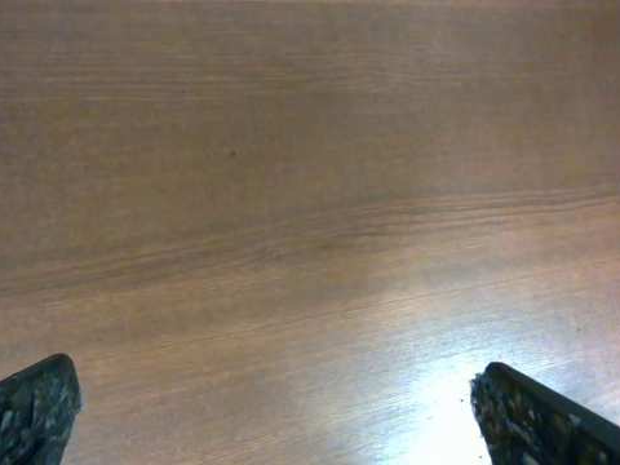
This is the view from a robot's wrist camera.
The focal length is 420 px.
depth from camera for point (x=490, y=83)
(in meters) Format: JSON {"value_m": 0.528}
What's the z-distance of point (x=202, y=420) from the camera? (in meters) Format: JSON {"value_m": 0.372}
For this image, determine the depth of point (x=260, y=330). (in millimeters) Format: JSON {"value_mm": 399}
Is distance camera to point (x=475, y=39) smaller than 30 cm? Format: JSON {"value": false}
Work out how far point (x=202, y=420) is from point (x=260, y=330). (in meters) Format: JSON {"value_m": 0.095}
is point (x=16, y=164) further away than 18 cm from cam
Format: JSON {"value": true}
